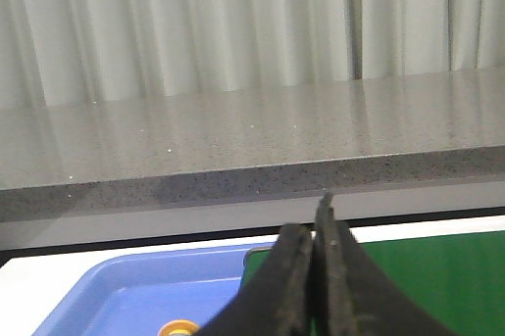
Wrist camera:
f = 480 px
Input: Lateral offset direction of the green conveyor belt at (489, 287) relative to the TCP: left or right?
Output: Right, judging by the image.
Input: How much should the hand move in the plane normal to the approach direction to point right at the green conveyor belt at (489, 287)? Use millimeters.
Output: Shift 135 mm right and 155 mm down.
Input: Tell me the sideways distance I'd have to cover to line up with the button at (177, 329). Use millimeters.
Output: 111 mm left, roughly.
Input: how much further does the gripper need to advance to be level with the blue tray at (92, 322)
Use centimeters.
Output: Estimated 29.2 cm.
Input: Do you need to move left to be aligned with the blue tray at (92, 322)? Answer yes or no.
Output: Yes
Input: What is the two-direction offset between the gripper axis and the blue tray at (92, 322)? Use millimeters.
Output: The gripper should go 211 mm left and 258 mm down.
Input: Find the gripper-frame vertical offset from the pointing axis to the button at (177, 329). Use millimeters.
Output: The up/down move of the end effector in its own frame that lines it up with the button at (177, 329) is 218 mm down.
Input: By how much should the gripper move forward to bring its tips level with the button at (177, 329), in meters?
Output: 0.235 m more.
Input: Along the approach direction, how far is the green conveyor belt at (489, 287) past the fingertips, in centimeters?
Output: Around 20.4 cm forward.
